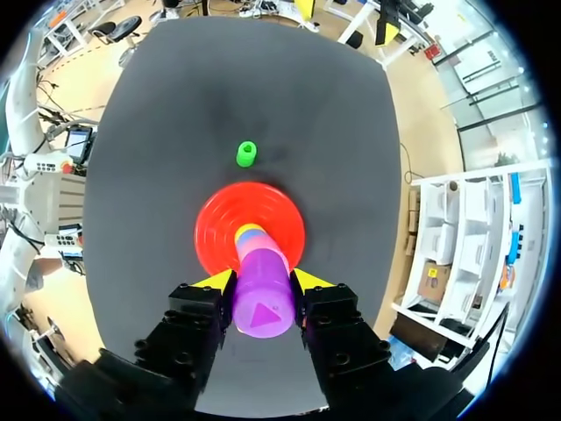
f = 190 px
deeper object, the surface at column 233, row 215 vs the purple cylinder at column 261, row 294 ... surface at column 233, row 215
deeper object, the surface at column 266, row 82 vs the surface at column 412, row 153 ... surface at column 412, row 153
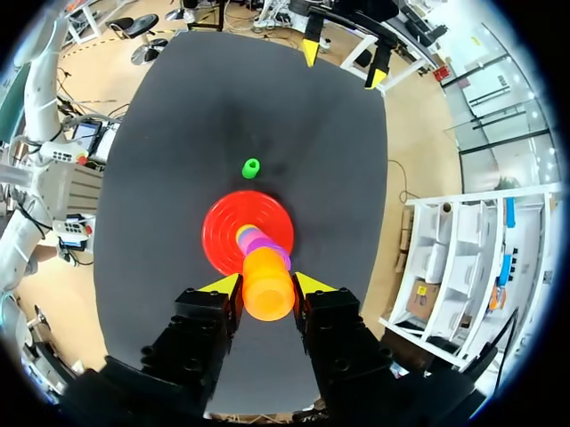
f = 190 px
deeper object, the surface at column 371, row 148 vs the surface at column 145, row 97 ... surface at column 371, row 148
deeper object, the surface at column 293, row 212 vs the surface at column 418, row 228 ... surface at column 418, row 228
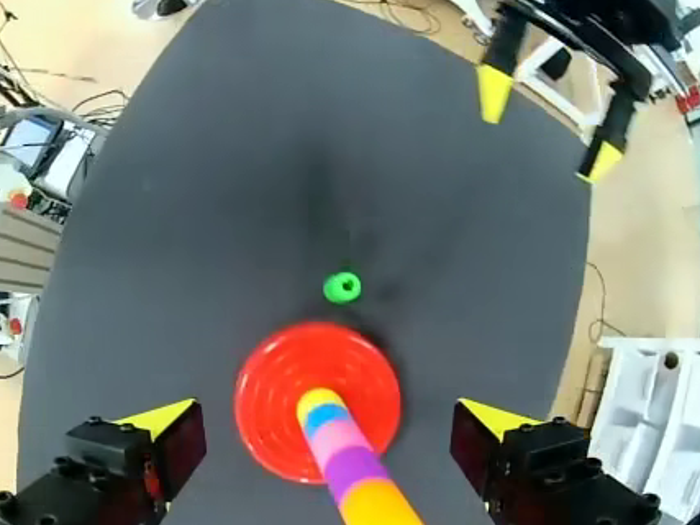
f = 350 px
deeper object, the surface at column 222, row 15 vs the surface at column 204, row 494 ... surface at column 222, row 15
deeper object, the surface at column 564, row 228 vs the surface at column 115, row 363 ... surface at column 564, row 228
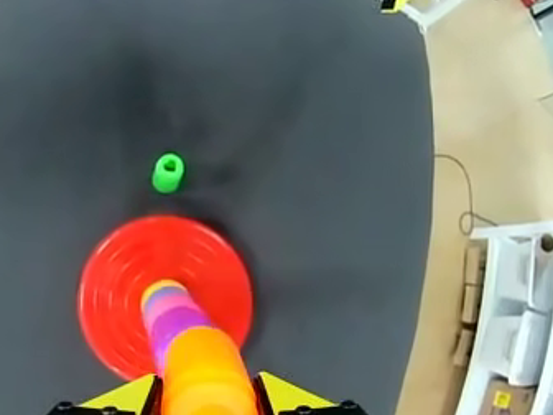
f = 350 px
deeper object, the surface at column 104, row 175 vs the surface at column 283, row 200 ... surface at column 283, row 200
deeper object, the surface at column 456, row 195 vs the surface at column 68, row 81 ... surface at column 456, row 195
